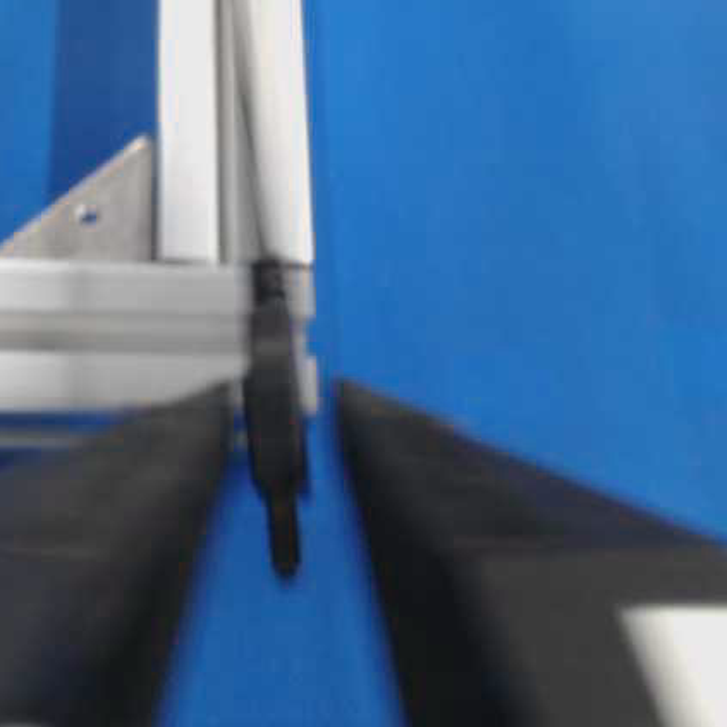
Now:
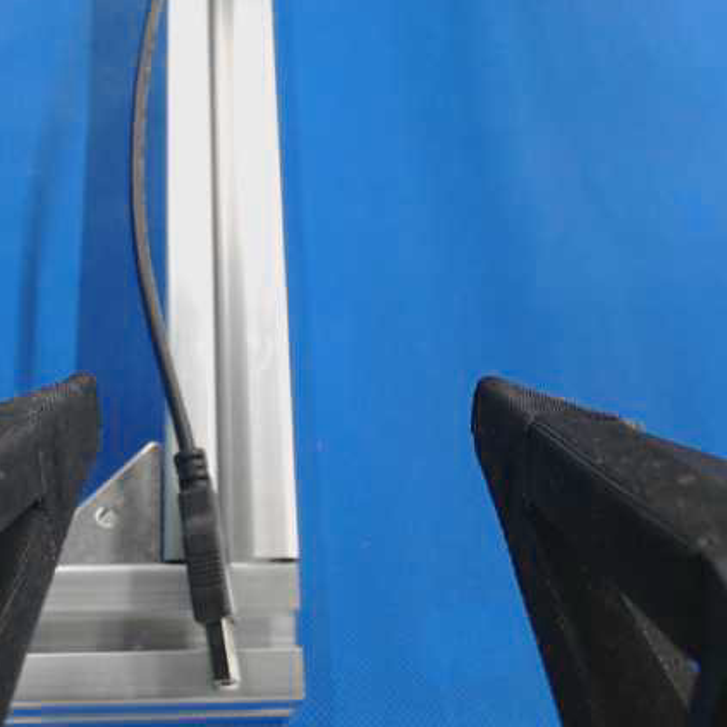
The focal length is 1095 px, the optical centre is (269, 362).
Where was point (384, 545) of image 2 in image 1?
[405, 280]
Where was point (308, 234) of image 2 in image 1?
out of view
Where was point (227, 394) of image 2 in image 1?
[229, 90]
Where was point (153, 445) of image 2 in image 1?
[144, 143]
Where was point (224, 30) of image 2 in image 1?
out of view
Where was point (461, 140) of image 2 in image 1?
out of view
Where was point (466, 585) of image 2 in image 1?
[499, 323]
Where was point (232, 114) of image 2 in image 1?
out of view
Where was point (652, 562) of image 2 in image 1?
on the gripper
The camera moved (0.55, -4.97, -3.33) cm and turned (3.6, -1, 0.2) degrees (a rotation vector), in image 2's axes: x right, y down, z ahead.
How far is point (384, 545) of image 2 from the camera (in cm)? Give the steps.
Match in image 1: (405, 280)
Lens distortion: small
With the camera's turn undone = (405, 280) rotated by (-3.6, 1, -0.2) degrees = (424, 348)
Disparity in y = 348 - 545 = -197 px
Pixels from centre = 348 - 362 = -14 px
Depth = (focal length · move down - pixels from centre · move ahead) / disparity = (1095 · (-4.97) - (-14) · (-3.33)) / (-197) = (-5442.15 - 46.62) / (-197) = -5488.77 / (-197) = 27.9 cm
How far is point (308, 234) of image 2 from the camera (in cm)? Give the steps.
Match in image 1: out of view, so can't triangulate
Estimated depth ≈ 31.7 cm
